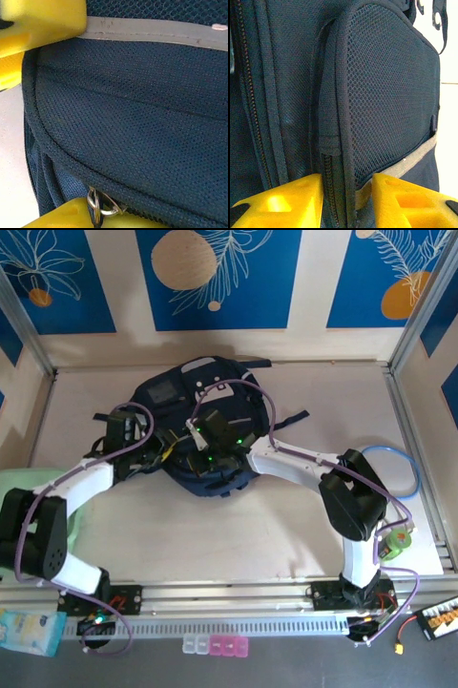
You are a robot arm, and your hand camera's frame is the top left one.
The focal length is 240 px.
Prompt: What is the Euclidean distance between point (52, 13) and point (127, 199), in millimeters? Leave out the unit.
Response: 54

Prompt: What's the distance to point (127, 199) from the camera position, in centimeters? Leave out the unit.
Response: 6.8

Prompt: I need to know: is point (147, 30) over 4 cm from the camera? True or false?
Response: True

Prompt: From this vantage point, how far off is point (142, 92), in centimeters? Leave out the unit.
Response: 8.3

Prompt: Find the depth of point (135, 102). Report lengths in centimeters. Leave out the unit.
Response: 8.4

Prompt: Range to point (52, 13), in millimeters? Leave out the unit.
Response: 61

